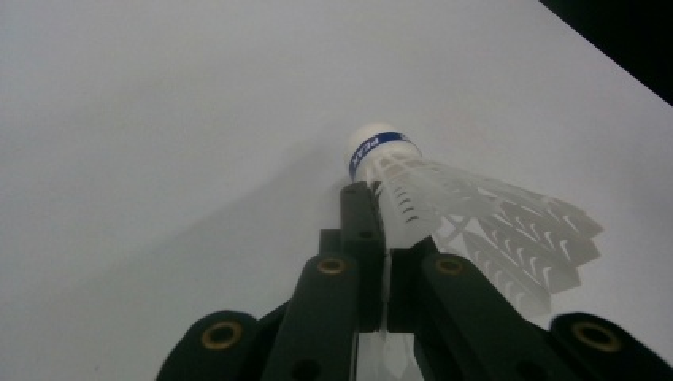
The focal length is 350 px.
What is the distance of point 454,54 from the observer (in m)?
0.24

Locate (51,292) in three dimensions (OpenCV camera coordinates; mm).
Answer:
(-83, 30, 99)

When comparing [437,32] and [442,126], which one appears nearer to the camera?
[442,126]

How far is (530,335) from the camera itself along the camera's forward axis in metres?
0.05

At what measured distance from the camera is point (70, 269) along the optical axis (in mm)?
103

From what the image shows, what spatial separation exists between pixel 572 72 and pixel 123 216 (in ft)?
1.08

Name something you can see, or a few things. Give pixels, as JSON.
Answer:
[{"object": "shuttlecock", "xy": [443, 207]}]

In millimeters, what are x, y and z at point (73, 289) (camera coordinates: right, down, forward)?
(-78, 29, 101)

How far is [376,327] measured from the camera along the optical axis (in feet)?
0.25

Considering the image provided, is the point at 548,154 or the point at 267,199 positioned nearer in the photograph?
the point at 267,199

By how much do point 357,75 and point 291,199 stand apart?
0.299ft

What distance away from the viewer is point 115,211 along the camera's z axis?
0.379 ft

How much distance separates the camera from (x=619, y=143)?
0.25 metres

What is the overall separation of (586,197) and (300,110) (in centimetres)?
17.6

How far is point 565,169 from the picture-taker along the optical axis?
21.1 cm

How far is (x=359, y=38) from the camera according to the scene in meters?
0.21

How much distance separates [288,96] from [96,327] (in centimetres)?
11.9

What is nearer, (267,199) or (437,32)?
(267,199)
